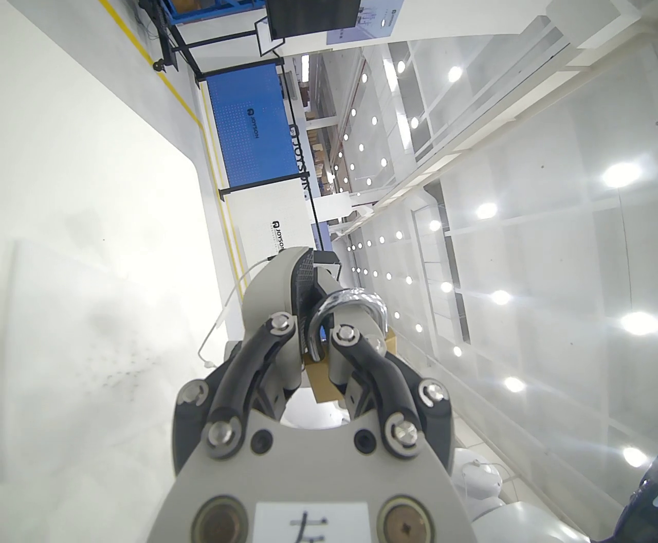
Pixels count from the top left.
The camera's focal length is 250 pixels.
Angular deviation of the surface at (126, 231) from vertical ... 90°
